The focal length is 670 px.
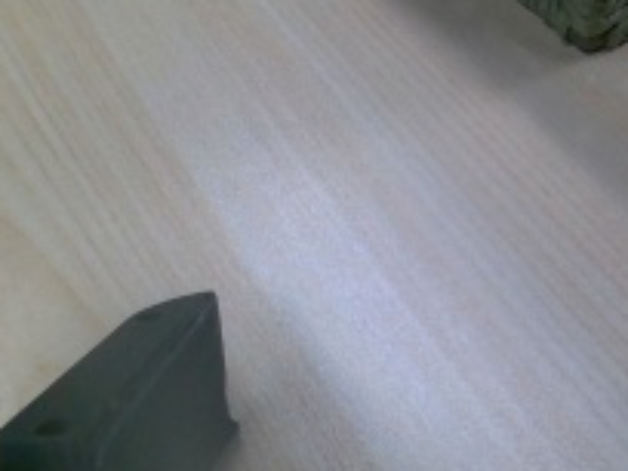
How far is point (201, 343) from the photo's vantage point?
3.20 inches

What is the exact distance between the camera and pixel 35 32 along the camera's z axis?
162 mm

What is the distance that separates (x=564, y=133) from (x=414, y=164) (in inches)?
1.16

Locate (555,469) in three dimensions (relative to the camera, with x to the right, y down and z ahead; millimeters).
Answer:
(35, 34, 90)

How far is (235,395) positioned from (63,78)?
0.083 meters

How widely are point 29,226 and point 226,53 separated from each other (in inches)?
2.07

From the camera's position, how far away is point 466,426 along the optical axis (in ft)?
0.316

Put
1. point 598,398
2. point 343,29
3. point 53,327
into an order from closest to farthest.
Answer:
1. point 598,398
2. point 53,327
3. point 343,29

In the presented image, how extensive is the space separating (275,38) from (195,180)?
0.129 ft

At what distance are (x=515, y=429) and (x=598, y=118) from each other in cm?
6.4

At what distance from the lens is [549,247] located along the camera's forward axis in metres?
0.111

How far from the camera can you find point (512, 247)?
11.2 centimetres

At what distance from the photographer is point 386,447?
3.82 inches

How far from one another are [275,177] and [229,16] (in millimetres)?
47

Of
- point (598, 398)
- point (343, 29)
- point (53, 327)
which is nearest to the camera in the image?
point (598, 398)

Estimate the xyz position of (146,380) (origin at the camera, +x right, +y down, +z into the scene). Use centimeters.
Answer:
(-1.6, 1.4, 6.7)

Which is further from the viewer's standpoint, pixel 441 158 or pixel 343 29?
pixel 343 29

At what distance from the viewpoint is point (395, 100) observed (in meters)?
0.135

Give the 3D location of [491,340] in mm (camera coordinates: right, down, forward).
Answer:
(28, 17, 103)

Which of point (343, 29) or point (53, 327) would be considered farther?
point (343, 29)

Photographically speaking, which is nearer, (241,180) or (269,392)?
(269,392)

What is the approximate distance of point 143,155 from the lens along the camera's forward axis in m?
0.137

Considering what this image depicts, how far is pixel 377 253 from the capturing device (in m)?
0.116
